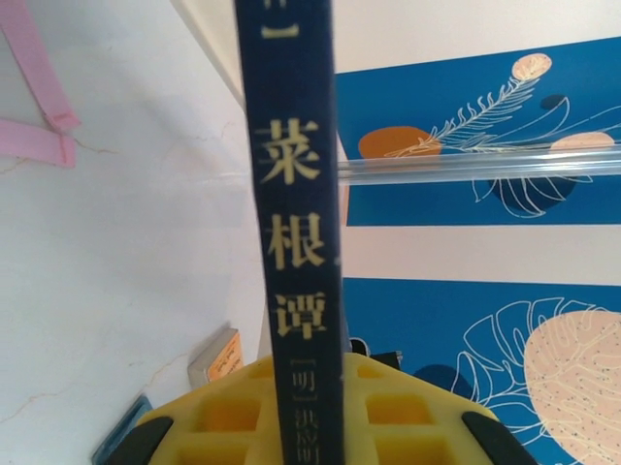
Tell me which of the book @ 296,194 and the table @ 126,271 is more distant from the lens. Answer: the table
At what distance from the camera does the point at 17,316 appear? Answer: 27.9 cm
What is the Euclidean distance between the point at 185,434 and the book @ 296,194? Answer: 4.2 cm
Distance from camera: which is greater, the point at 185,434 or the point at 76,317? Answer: the point at 76,317
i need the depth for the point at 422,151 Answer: 76.3 cm
